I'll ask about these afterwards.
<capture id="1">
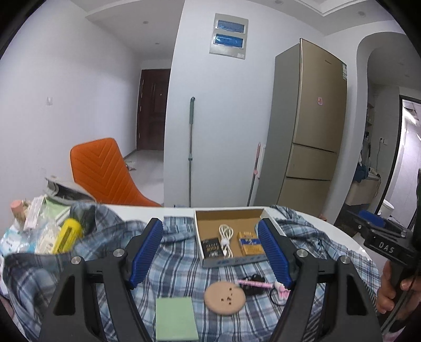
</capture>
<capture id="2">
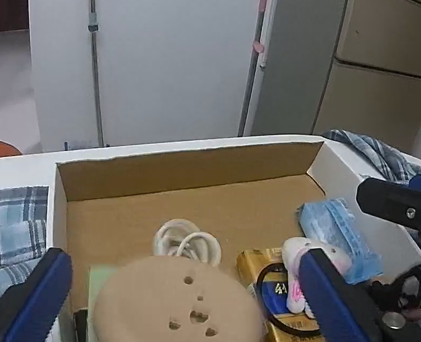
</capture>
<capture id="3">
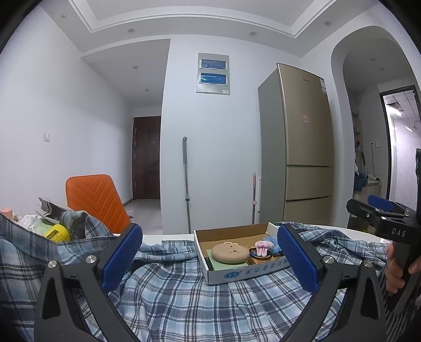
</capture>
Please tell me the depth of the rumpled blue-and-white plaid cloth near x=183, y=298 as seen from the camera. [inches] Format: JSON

{"result_in": 8.5}

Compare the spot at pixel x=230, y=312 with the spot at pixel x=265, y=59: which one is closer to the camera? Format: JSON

{"result": "spot at pixel x=230, y=312"}

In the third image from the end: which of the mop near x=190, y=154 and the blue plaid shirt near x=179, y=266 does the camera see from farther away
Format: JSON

{"result": "mop"}

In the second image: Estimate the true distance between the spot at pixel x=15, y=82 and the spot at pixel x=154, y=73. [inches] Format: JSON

{"result_in": 59.6}

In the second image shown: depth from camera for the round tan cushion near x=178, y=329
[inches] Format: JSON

{"result_in": 5.4}

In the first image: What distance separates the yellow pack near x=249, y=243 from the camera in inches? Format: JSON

{"result_in": 15.7}

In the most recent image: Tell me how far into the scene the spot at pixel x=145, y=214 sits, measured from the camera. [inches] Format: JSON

{"result_in": 114.3}

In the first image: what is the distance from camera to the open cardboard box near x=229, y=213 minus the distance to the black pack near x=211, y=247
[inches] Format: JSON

{"result_in": 5.5}

